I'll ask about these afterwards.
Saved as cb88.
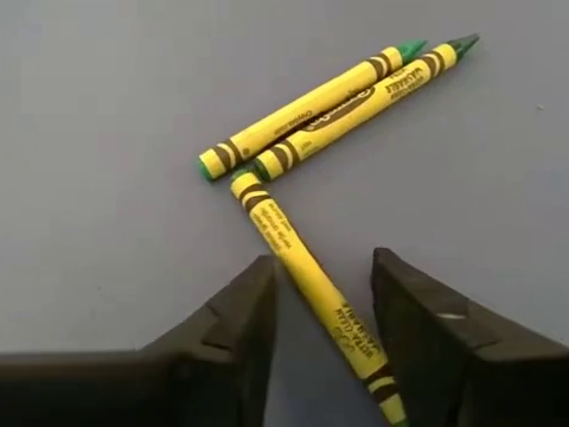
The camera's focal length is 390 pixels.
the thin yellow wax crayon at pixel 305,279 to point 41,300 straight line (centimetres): 8.0
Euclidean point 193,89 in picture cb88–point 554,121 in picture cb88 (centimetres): 12.2
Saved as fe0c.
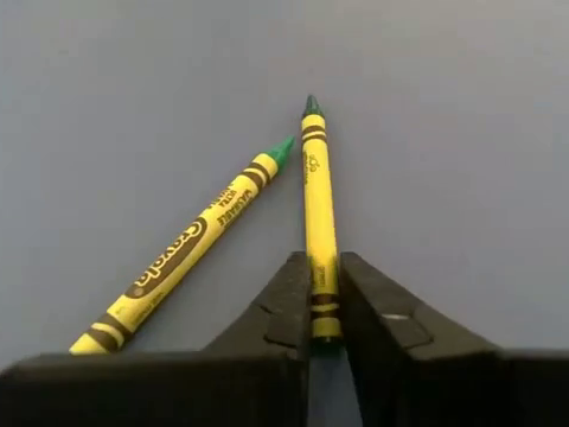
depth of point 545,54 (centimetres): 16.7
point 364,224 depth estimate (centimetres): 11.6
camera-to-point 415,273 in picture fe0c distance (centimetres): 10.9
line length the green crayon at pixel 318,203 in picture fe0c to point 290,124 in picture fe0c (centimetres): 3.9
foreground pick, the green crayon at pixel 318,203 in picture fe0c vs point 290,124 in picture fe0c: green crayon at pixel 318,203 in picture fe0c
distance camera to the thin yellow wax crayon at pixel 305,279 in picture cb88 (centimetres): 10.4
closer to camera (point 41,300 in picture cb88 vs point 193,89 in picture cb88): point 41,300 in picture cb88
